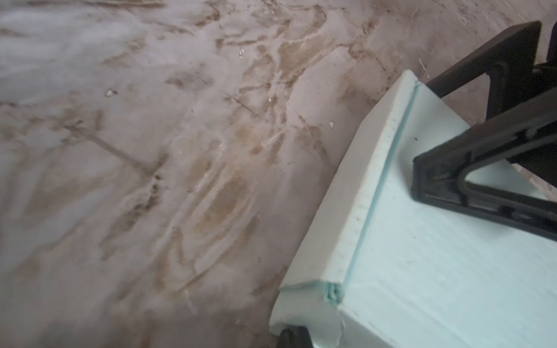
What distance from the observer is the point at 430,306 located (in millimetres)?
79

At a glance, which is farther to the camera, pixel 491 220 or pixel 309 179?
pixel 309 179

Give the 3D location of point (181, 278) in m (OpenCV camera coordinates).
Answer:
(-0.035, 0.036, 0.095)

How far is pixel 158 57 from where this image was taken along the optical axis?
126mm

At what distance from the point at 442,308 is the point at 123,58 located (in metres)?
0.153

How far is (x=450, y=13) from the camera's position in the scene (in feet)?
0.824

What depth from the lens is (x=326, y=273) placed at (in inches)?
2.86

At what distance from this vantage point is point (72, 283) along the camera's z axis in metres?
0.085

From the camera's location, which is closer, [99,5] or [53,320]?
[53,320]

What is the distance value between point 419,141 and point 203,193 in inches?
3.58

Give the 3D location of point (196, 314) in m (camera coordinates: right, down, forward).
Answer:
(-0.029, 0.047, 0.092)

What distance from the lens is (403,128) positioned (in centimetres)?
10.5

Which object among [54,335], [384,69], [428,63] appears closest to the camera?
[54,335]

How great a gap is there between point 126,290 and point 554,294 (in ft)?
0.553

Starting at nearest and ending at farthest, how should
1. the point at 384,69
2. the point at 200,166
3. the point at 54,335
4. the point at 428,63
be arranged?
the point at 54,335 → the point at 200,166 → the point at 384,69 → the point at 428,63

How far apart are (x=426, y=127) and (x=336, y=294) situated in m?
0.079

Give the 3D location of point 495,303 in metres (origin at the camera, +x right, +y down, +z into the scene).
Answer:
(0.080, 0.045, 0.088)

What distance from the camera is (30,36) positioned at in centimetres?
11.0

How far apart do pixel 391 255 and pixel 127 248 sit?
90 millimetres

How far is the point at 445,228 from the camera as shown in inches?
3.64

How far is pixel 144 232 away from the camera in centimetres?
9.7

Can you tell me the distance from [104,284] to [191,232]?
0.031 meters

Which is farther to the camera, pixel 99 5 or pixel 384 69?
pixel 384 69
